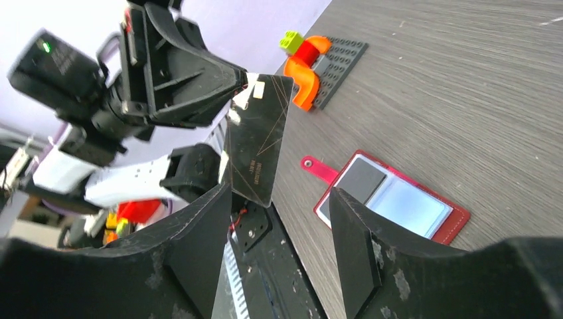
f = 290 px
Please tell me whether point (x=8, y=183) or point (x=465, y=143) is farther from the camera.
=> Depth comparison of point (x=8, y=183) and point (x=465, y=143): the farther is point (x=8, y=183).
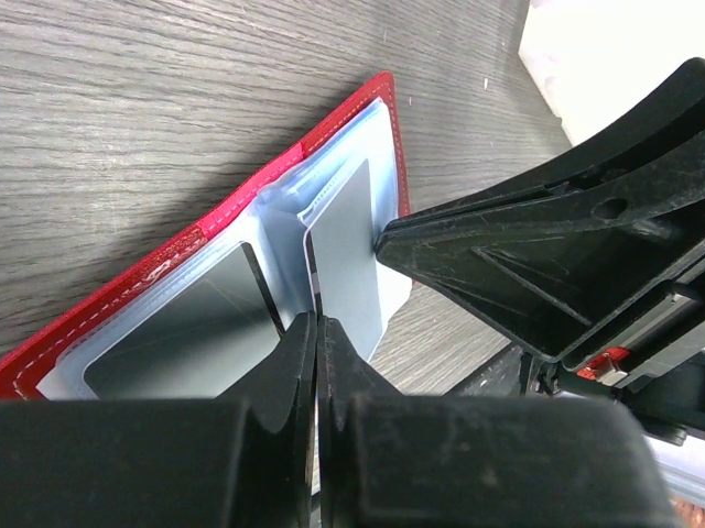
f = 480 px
Please tell me whether point (x=695, y=84) or point (x=435, y=460) is farther from the camera.
=> Depth comparison of point (x=695, y=84) and point (x=435, y=460): the farther is point (x=695, y=84).
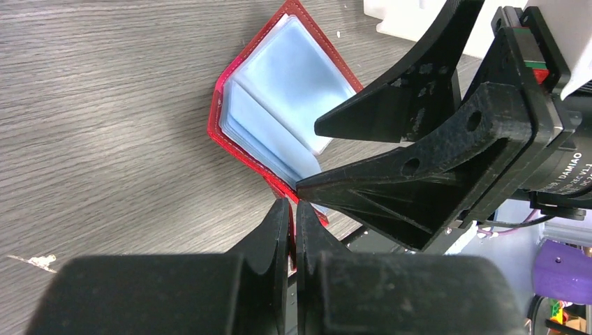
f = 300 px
Please tell me whether point (x=224, y=196) or point (x=412, y=72) is farther from the camera.
=> Depth comparison of point (x=224, y=196) and point (x=412, y=72): the farther is point (x=224, y=196).
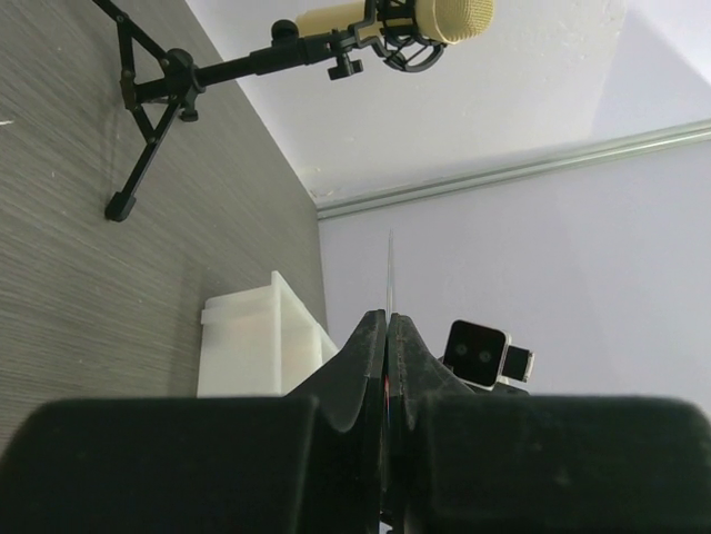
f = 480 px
Please tell me whether point (x=493, y=387) or point (x=708, y=124) is farther from the camera.
=> Depth comparison of point (x=493, y=387) and point (x=708, y=124): the farther is point (x=708, y=124).
